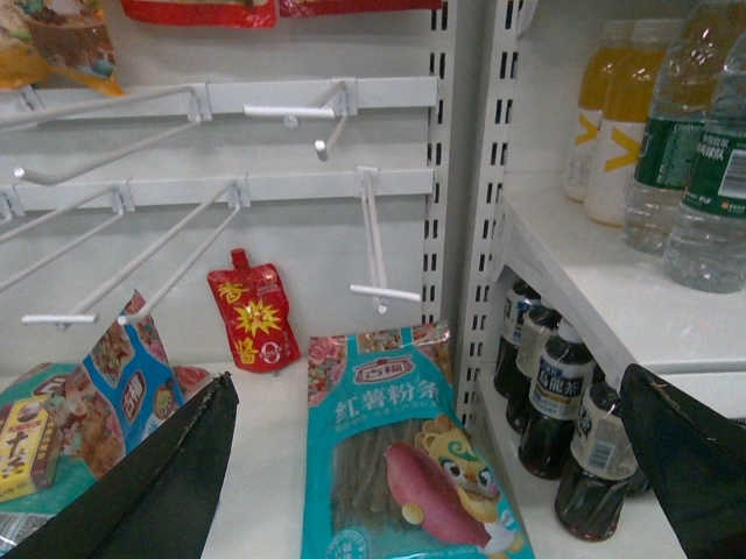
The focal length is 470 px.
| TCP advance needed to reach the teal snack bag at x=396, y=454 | 24.3cm |
